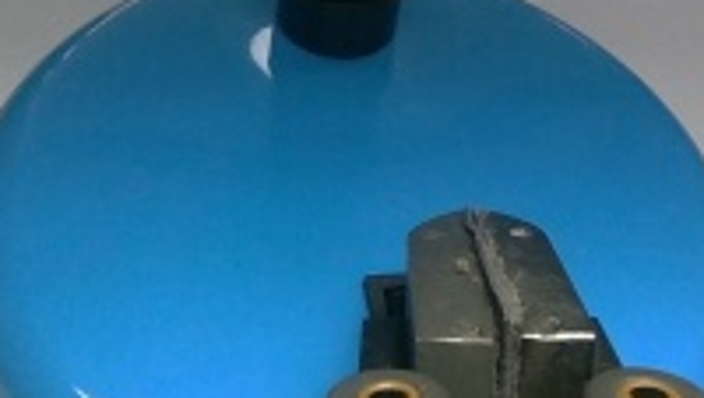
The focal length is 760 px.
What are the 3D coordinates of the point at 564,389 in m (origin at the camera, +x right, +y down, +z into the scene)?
(0.022, 0.019, 0.075)

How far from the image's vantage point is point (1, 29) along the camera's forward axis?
184 mm

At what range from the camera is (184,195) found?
0.412 feet

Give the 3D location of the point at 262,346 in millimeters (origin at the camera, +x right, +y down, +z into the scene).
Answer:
(-13, 21, 109)

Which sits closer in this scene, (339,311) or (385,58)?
(339,311)

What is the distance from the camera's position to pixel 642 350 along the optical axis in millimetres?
115

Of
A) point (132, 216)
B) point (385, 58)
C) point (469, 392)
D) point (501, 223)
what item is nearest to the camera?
point (469, 392)

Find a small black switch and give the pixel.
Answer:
(385, 318)

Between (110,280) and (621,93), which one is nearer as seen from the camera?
(110,280)

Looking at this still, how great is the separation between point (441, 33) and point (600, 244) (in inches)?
2.24

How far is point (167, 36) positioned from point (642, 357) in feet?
0.337

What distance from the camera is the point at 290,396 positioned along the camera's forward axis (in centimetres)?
10.5

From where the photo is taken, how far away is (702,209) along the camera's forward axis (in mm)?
136

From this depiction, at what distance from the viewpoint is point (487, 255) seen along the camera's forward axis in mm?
91

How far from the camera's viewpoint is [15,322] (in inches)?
4.36

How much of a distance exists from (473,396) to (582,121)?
0.085m

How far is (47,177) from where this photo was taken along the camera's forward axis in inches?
4.94

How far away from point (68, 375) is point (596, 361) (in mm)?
71
